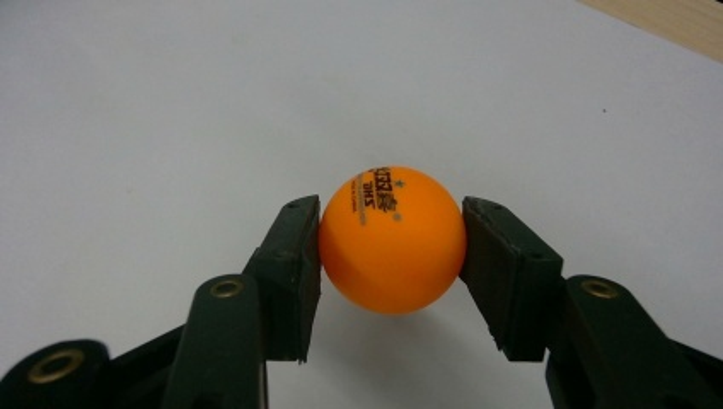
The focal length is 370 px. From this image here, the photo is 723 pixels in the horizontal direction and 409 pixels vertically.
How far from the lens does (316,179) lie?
0.547 ft

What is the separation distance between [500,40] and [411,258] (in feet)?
0.577

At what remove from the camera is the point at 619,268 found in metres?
0.155

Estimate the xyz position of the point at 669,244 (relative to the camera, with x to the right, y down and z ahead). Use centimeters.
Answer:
(13.4, 1.8, 16.0)

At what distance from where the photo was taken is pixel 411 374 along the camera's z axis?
0.448 feet

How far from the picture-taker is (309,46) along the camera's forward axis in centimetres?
19.8

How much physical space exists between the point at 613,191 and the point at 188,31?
22.9 cm

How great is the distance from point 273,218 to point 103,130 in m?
0.095

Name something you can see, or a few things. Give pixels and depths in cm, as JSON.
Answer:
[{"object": "ball", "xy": [393, 239], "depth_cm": 7.4}]

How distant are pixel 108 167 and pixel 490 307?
0.170 metres

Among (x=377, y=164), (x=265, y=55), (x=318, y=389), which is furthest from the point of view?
(x=265, y=55)

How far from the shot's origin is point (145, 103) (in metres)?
0.181

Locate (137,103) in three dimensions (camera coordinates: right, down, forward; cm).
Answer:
(-11.0, -4.9, 18.0)

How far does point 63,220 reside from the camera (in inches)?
6.13

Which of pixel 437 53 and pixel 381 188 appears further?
pixel 437 53

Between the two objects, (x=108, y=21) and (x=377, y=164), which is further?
(x=108, y=21)

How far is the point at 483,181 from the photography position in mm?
169

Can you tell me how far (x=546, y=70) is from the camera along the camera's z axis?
196 millimetres
